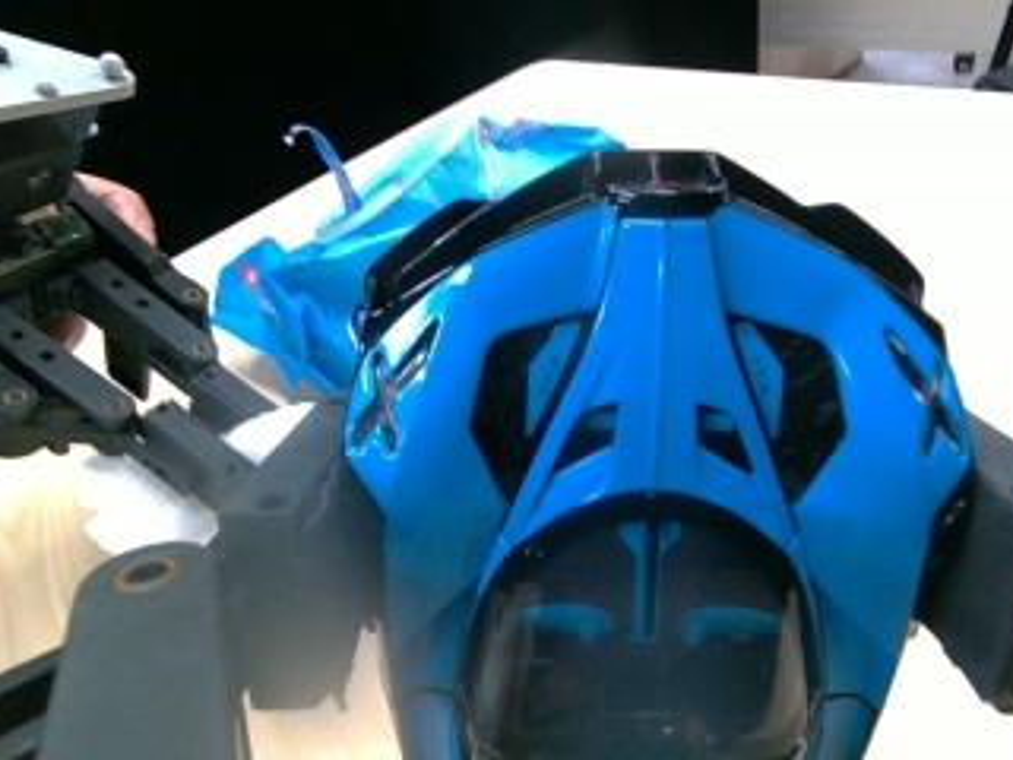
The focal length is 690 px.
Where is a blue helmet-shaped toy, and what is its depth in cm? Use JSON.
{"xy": [656, 444], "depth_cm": 6.5}
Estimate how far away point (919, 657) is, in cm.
17.8
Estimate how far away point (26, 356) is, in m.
0.184
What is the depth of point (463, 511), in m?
0.069
